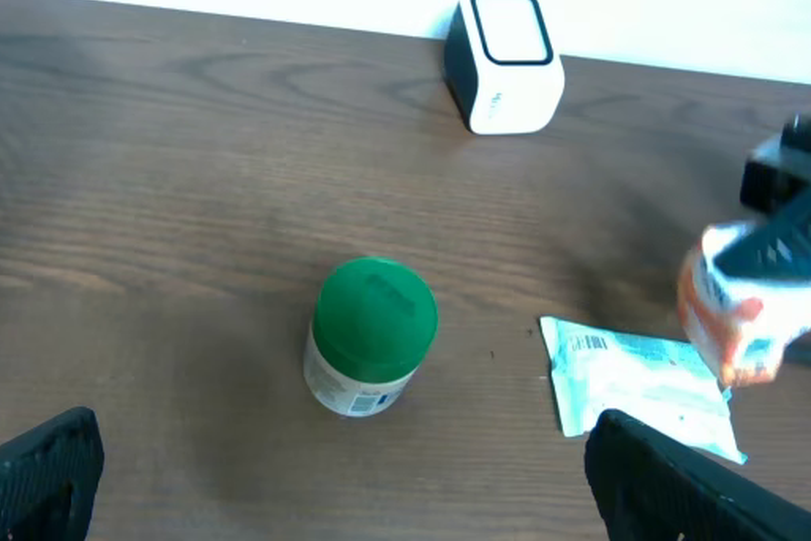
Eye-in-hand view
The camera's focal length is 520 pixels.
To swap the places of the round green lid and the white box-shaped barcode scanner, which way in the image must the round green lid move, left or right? right
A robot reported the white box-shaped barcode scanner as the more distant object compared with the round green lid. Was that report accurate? yes
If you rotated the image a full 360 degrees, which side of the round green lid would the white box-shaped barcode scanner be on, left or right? right
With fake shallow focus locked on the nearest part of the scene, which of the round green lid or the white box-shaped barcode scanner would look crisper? the round green lid
